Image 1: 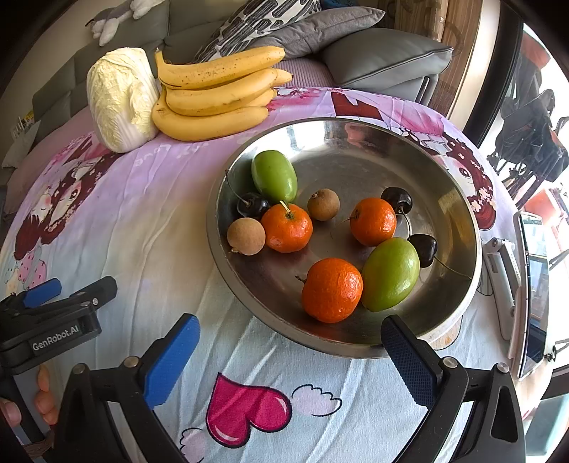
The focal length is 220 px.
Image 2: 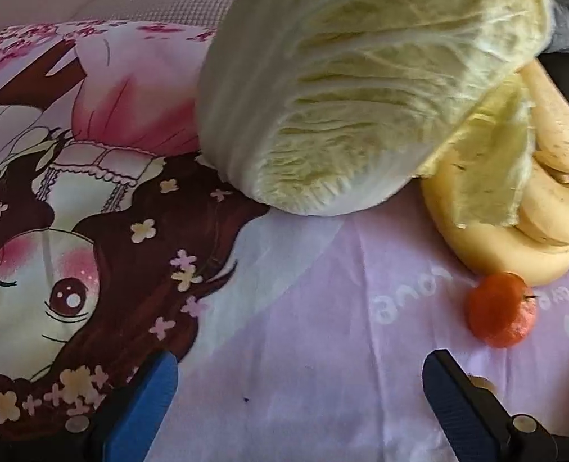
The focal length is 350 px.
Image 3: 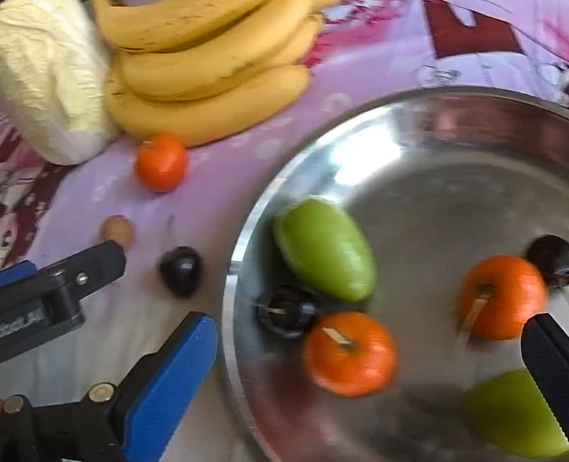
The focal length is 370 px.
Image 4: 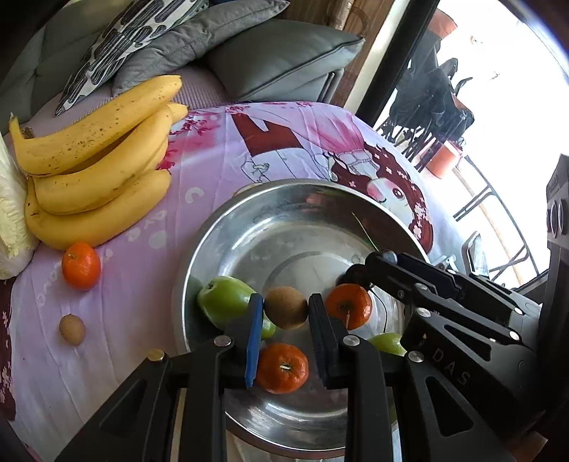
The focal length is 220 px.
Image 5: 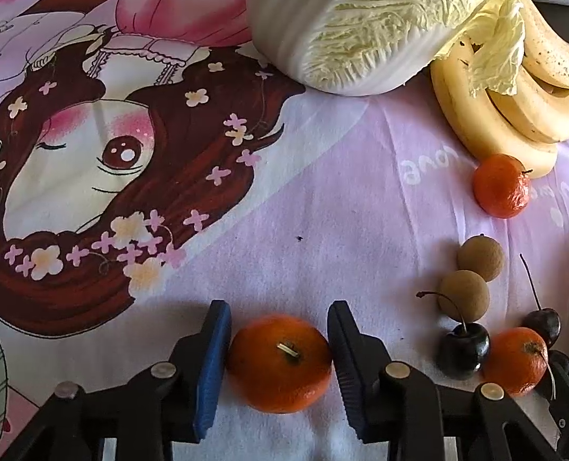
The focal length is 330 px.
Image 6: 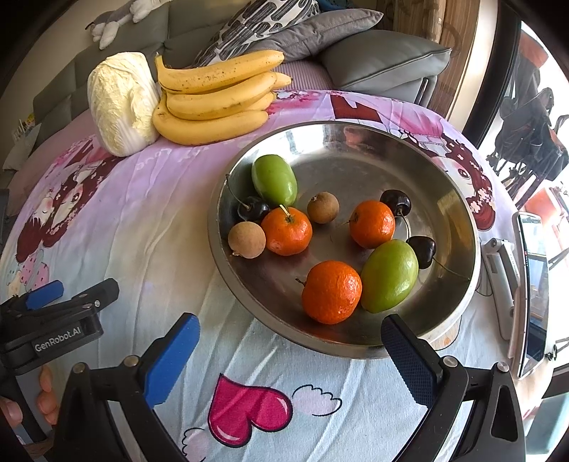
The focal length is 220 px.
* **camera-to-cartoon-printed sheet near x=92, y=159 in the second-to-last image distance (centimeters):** 13.4
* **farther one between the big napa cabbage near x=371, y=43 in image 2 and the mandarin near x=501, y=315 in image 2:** mandarin
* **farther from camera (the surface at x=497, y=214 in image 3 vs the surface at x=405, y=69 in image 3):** surface at x=405, y=69 in image 3
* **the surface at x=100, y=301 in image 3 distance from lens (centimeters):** 22.6
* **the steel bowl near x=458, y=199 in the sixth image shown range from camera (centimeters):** 16.3
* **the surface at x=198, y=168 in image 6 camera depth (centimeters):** 22.5
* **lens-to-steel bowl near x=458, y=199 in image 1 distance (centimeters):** 16.2
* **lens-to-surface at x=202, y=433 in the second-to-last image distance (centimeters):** 6.6
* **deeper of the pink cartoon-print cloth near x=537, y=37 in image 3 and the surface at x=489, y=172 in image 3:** pink cartoon-print cloth near x=537, y=37 in image 3
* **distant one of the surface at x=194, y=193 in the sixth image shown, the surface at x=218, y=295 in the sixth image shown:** surface at x=194, y=193 in the sixth image shown
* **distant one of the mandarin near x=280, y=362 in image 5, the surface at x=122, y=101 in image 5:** surface at x=122, y=101 in image 5
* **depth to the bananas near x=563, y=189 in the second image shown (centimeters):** 15.2
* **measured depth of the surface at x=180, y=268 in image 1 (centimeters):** 15.8
